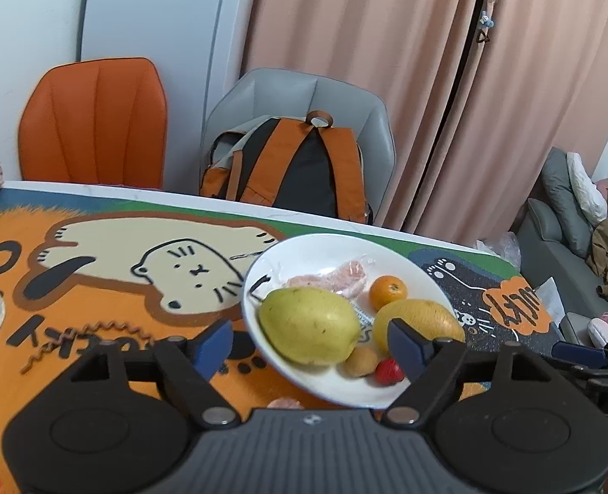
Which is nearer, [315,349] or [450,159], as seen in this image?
[315,349]

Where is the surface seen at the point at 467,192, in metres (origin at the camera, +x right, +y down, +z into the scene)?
(0.927, -0.310, 1.601)

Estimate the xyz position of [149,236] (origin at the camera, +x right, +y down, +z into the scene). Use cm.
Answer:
(-18.5, -1.3, 34.5)

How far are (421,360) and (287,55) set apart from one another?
4.666 ft

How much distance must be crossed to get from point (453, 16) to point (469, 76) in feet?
1.025

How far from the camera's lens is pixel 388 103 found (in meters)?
1.333

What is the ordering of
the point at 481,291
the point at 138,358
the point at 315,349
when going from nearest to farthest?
1. the point at 138,358
2. the point at 315,349
3. the point at 481,291

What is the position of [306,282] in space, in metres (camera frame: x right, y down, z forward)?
(0.003, 0.035, 0.309)

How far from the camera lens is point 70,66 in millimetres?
630

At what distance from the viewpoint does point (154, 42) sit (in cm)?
73.1

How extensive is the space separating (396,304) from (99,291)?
0.929 ft

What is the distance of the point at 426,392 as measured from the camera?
0.220ft

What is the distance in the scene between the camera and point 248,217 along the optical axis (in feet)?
1.379

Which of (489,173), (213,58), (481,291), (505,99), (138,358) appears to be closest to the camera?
(138,358)

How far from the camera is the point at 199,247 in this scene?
0.350 metres

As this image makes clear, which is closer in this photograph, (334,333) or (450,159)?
(334,333)

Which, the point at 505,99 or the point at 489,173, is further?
the point at 489,173

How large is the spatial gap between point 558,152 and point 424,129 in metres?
1.112

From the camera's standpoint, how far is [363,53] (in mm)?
1183

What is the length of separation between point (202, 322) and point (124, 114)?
791 mm

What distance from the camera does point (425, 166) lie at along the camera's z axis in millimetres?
1472

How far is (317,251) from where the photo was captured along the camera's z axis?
338 mm

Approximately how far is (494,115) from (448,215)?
0.647 m
